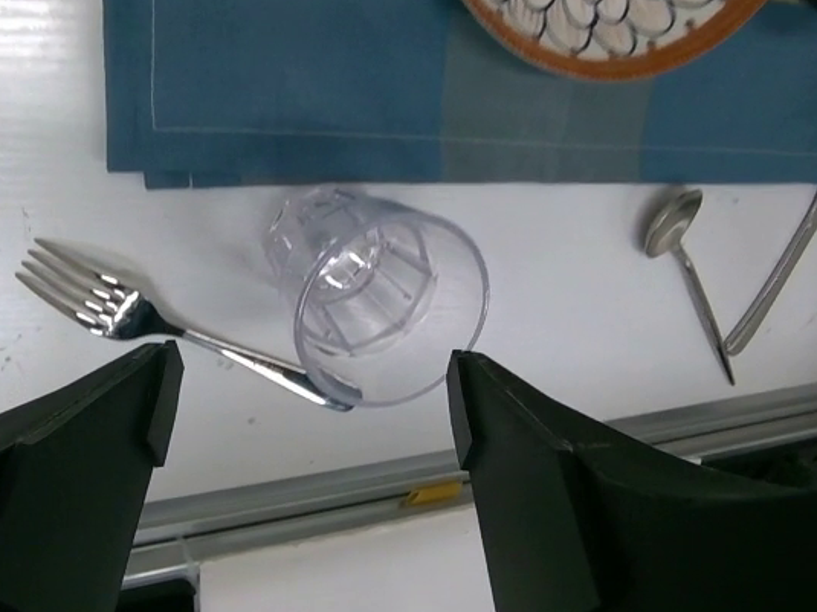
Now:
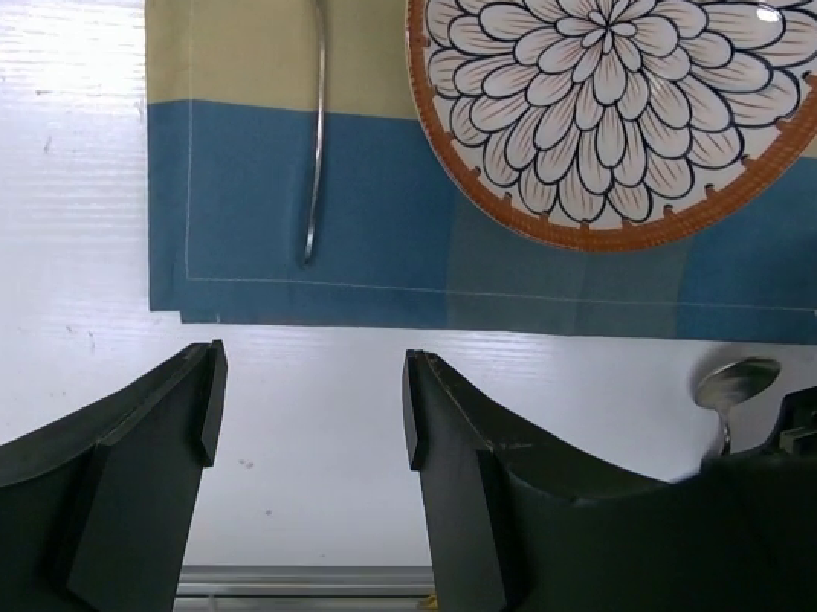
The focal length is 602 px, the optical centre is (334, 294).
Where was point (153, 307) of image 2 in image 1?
[112, 167]
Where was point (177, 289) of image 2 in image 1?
[142, 142]
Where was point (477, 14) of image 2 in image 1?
out of view
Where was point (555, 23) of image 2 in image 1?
out of view
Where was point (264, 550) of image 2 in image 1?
[247, 466]
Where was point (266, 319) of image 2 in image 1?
[249, 179]
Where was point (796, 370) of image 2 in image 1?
[725, 213]
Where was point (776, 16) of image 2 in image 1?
out of view
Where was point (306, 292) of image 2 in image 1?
[294, 143]
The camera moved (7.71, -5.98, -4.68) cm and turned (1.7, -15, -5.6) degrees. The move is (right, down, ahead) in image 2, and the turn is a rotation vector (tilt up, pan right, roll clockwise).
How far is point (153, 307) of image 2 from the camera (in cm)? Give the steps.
Same point in image 1: (112, 167)
Lens distortion: small
Corrected for the turn = (112, 167) rotated by (-1.7, 15, 5.6) degrees = (291, 180)
Shift in x = 291 - 153 = 138 px
Pixels from centre = 291 - 334 = -43 px
Depth = (focal length × move right - pixels from centre × move ahead) / shift = (602 × 7.71 - (-43) × (-4.68)) / 138 = (4641.42 - 201.24) / 138 = 4440.18 / 138 = 32.2 cm
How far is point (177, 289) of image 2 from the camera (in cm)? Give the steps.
Same point in image 1: (142, 142)
Lens distortion: small
Corrected for the turn = (142, 142) rotated by (-1.7, 15, 5.6) degrees = (320, 157)
Shift in x = 320 - 177 = 143 px
Pixels from centre = 320 - 334 = -14 px
Depth = (focal length × move right - pixels from centre × move ahead) / shift = (602 × 7.71 - (-14) × (-4.68)) / 143 = (4641.42 - 65.52) / 143 = 4575.9 / 143 = 32.0 cm
